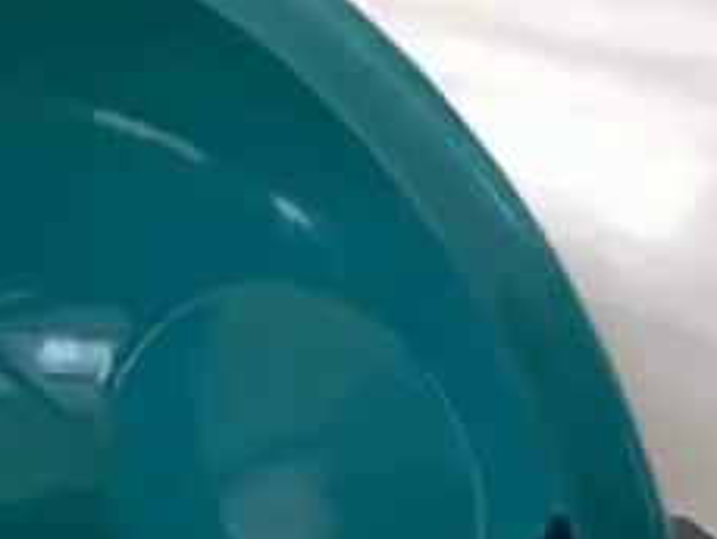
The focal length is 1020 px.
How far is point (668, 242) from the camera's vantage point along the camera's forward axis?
0.196m

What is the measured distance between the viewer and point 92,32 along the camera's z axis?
0.434 ft

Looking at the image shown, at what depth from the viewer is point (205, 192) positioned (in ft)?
0.490

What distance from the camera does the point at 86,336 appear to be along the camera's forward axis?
6.50 inches

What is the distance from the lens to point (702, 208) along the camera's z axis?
19.5 cm

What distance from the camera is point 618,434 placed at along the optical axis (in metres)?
0.077

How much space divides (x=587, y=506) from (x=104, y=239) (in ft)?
0.328

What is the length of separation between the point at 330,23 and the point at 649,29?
0.133 m

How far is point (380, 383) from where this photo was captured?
0.478 ft

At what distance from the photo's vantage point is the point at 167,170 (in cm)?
14.9

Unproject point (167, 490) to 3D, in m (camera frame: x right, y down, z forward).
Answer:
(-0.030, 0.035, 0.163)

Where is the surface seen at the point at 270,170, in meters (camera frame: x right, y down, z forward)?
(-0.011, -0.013, 0.142)

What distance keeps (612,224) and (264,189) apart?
0.085 metres

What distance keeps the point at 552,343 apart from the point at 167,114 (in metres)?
0.079

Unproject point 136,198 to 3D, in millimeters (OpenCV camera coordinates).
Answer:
(-31, -10, 153)

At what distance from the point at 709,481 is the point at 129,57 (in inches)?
5.03

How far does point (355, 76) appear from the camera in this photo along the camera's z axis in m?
0.087

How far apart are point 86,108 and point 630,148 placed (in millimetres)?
107
